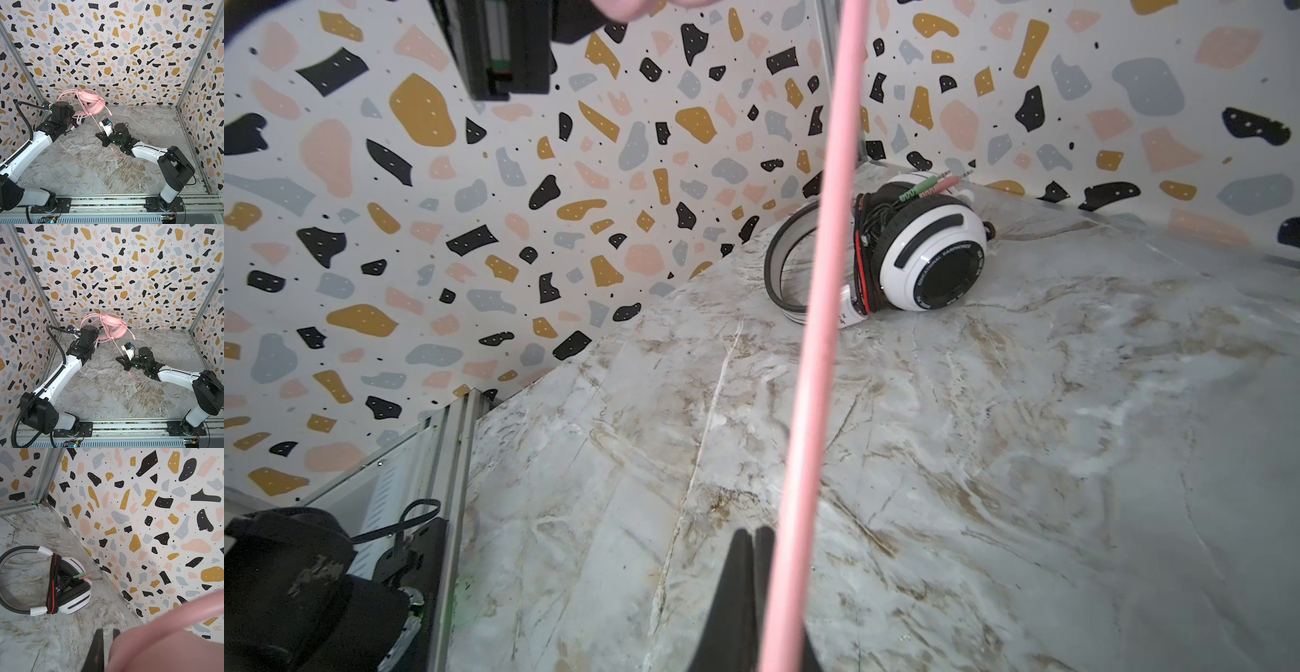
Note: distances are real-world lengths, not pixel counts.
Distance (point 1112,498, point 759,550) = 270 mm.
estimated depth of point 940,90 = 501 mm.
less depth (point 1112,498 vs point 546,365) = Point 1112,498.
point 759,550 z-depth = 84 mm.
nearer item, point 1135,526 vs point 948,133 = Point 1135,526.
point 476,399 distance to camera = 563 mm.
